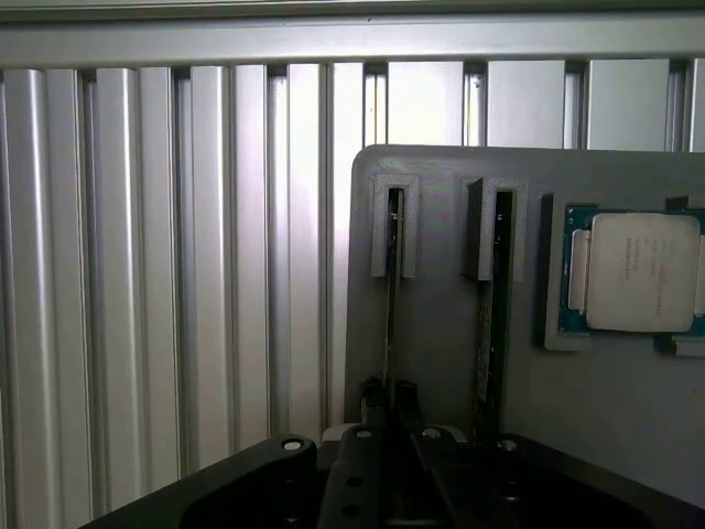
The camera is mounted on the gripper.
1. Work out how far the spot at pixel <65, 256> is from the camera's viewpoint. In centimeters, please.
18.1cm.
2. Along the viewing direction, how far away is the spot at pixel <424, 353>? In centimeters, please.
16.4cm.
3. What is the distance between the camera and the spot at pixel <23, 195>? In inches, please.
7.1in.
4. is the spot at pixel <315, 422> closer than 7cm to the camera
No.
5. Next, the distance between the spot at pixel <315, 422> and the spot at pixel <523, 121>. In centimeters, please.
14.6cm.
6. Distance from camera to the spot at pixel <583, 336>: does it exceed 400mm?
No.
